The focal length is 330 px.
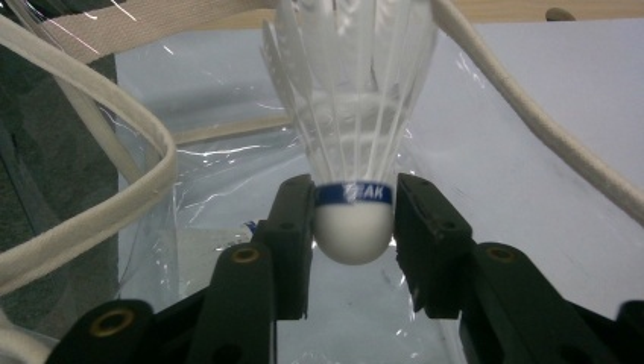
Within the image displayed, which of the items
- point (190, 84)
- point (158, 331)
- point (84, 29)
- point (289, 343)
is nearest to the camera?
point (158, 331)

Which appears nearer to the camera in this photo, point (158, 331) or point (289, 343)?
point (158, 331)

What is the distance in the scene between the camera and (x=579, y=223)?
0.319 m

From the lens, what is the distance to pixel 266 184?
280 millimetres

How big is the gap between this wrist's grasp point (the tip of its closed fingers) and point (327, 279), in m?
0.164

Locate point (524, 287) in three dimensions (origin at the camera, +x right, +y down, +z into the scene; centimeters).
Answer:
(3.8, 2.0, 6.0)

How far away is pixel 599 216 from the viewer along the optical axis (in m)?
0.327

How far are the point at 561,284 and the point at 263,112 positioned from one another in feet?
1.021

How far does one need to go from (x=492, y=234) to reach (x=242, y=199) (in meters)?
0.226

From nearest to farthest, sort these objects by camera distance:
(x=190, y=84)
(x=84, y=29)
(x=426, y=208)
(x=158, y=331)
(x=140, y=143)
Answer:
(x=158, y=331)
(x=426, y=208)
(x=84, y=29)
(x=140, y=143)
(x=190, y=84)

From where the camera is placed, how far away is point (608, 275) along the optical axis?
306 millimetres

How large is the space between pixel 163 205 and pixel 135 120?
0.146 meters

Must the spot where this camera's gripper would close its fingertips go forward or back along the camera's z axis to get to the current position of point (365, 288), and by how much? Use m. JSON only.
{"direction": "forward", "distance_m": 0.150}

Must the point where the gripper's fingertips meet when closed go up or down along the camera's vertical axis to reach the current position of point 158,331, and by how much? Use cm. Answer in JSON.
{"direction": "down", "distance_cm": 2.1}

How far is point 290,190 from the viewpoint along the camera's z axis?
3.74 inches

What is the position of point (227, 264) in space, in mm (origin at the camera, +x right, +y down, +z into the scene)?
(-19, 17, 67)

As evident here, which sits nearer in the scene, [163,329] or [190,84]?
[163,329]

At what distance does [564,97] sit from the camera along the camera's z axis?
0.374 metres

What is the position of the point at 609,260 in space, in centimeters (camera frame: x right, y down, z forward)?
(27.6, 7.6, 31.2)

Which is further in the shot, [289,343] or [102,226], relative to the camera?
[289,343]

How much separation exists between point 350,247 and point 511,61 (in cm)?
39.5

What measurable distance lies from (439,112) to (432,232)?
290 millimetres

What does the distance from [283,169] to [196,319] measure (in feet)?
0.734

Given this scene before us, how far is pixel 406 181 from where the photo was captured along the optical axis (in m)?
0.098

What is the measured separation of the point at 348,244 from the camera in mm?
86

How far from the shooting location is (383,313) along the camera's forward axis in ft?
0.848

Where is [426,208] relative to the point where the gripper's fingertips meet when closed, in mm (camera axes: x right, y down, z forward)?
(16, 0, -29)
